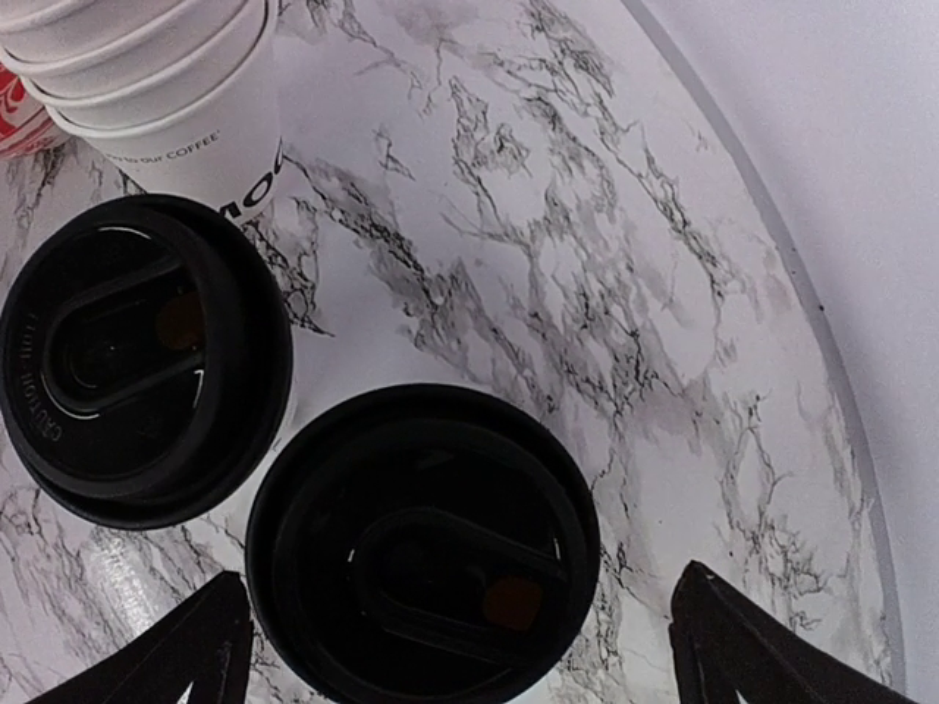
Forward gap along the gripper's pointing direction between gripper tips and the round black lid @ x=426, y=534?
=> 1.5 cm forward.
